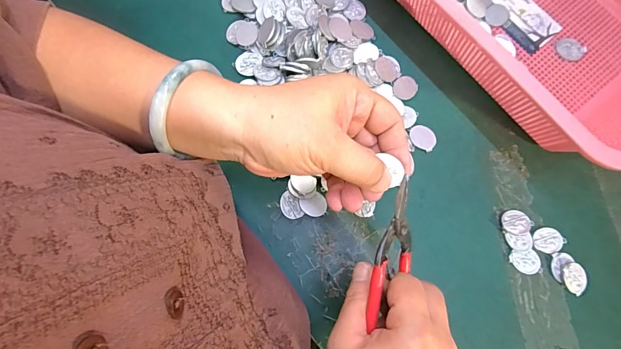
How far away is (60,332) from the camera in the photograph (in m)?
0.13

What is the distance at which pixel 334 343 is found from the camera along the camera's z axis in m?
0.21

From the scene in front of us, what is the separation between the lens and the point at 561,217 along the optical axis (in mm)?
306

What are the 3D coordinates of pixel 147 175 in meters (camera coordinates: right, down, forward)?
(-0.086, 0.001, 0.182)

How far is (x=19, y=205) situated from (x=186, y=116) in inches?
3.73

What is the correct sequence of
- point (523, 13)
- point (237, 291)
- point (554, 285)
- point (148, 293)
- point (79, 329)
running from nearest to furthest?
point (79, 329)
point (148, 293)
point (237, 291)
point (554, 285)
point (523, 13)

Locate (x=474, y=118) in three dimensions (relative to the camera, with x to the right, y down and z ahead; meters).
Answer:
(0.154, -0.052, 0.326)

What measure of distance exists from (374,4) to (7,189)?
1.089 feet

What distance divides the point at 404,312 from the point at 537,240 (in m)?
0.17

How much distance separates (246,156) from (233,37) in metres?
0.17

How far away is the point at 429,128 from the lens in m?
0.32

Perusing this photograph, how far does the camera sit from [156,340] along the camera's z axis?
14.6 cm

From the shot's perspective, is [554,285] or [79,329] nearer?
[79,329]

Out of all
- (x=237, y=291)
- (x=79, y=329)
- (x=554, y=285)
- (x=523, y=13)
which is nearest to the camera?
(x=79, y=329)

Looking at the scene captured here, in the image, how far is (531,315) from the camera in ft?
0.95

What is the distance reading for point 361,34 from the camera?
13.15 inches

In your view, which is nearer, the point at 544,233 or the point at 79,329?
the point at 79,329

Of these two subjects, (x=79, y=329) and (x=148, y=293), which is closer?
(x=79, y=329)

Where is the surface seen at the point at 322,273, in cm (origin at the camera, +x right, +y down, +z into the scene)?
(1.0, 8.4, 29.4)

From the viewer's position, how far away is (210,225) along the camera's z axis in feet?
0.68

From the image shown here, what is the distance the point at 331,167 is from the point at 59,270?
13.0 centimetres

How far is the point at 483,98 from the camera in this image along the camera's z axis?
329 millimetres

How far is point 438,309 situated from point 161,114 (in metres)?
0.21
